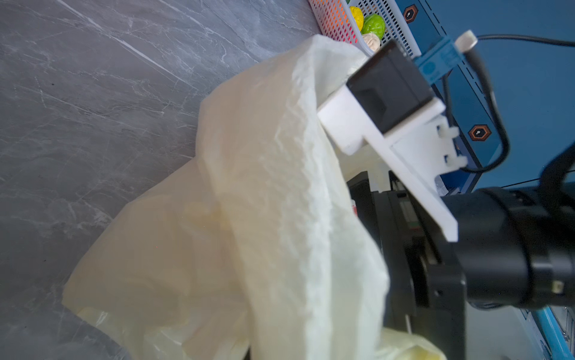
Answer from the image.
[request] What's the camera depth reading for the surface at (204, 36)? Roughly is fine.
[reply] about 15 inches
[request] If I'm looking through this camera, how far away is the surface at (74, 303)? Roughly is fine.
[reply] about 8 inches
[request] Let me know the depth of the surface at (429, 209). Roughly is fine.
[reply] about 4 inches
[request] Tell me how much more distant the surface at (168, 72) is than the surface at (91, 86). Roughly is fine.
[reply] about 2 inches
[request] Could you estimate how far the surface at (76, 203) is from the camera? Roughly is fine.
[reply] about 9 inches
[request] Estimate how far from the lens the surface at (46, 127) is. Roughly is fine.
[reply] about 9 inches
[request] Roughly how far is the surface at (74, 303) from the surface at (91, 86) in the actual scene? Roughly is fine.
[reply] about 10 inches
